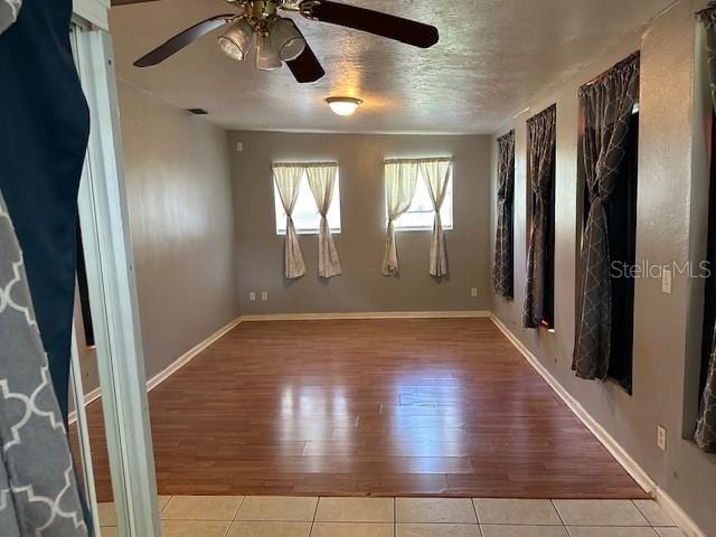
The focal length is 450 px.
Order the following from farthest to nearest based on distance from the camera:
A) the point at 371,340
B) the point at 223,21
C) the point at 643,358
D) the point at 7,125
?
the point at 371,340, the point at 643,358, the point at 223,21, the point at 7,125

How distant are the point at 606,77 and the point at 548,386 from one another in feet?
7.58

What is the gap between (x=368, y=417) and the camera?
317 centimetres

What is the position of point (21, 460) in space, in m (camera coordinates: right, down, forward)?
(-0.33, 0.19, 0.45)

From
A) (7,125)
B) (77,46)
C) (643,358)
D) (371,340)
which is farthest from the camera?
(371,340)

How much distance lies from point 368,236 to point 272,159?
64.6 inches

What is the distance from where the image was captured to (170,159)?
14.1ft

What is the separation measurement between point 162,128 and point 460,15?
9.69ft

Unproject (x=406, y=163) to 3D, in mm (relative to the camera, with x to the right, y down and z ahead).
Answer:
(642, -1380, 5977)

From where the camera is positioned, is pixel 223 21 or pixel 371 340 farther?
pixel 371 340

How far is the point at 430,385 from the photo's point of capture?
3.75 m

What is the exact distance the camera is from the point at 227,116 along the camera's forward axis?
4949mm

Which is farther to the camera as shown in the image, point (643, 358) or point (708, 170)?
point (643, 358)

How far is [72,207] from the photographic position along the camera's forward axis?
23.2 inches

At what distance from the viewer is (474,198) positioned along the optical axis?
19.9 ft

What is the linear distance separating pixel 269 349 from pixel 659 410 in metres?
3.67

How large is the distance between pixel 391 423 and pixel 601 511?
1.32 m

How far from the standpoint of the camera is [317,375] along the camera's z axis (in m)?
4.09

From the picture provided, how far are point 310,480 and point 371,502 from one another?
39 cm

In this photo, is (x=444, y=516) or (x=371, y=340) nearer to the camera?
(x=444, y=516)

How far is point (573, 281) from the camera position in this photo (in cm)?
323

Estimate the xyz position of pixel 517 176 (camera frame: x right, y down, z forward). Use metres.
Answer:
(1.62, -0.94, 4.61)

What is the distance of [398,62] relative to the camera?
119 inches
